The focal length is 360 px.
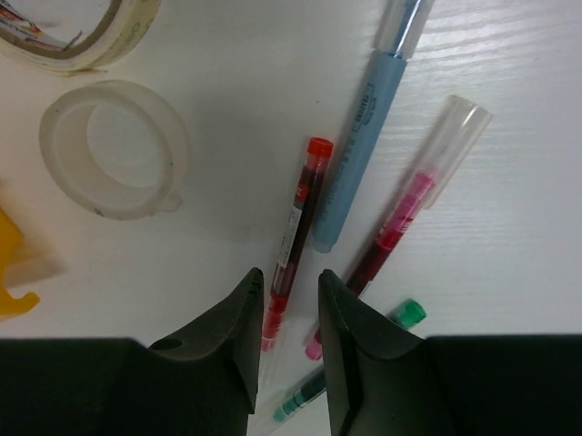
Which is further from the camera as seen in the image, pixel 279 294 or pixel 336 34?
pixel 279 294

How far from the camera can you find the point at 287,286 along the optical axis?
16.6cm

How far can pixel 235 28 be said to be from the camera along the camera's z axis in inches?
4.87

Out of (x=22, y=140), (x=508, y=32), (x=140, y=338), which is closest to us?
(x=508, y=32)

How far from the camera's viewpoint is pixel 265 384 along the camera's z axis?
0.677ft

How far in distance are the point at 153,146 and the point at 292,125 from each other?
57 millimetres

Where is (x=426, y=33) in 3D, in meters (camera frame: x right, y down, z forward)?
(0.045, -0.064, 0.121)

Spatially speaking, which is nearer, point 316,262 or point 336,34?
point 336,34

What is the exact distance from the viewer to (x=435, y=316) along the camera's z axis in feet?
0.58

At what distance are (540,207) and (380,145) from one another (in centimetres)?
7.3

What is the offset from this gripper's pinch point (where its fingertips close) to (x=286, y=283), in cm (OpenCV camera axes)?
(-0.2, 0.6, 1.7)

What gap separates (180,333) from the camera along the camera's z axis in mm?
82

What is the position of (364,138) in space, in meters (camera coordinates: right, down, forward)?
(0.025, -0.030, 0.130)

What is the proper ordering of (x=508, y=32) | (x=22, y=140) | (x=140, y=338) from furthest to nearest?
1. (x=140, y=338)
2. (x=22, y=140)
3. (x=508, y=32)

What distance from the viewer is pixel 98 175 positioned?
148 mm

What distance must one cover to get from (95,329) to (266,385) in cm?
10.1

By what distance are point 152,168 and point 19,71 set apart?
5.9 centimetres

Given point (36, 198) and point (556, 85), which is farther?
point (36, 198)

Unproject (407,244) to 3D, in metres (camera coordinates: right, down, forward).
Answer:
(0.050, 0.011, 0.158)

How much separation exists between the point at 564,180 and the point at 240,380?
0.471ft

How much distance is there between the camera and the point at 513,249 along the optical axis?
0.16 m

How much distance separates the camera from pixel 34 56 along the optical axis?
0.12 metres

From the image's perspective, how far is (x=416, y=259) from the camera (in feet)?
0.53

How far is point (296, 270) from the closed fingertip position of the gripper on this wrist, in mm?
17

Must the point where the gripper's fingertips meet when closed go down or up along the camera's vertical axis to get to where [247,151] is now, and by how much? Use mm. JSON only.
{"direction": "up", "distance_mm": 51}

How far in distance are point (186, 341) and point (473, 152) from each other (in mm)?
123

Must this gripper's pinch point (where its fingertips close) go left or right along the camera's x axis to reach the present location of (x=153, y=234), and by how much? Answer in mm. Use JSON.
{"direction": "left", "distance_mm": 64}
